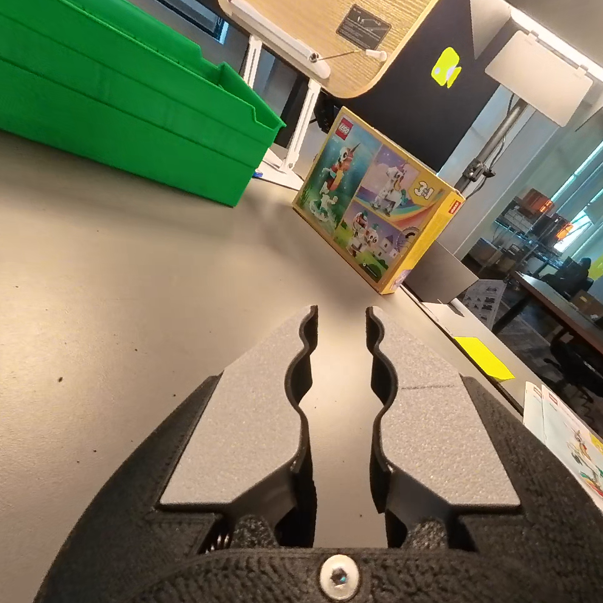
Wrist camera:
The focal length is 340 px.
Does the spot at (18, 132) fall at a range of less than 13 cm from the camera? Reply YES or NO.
NO

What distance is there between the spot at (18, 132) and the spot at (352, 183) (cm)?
31.2 cm

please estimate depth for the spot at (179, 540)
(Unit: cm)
5.7 cm

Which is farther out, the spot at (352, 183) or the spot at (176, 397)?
the spot at (352, 183)

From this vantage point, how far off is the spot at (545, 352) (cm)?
375.9 cm

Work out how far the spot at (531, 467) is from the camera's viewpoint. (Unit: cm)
6.1 cm

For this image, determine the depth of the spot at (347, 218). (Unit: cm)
45.3 cm

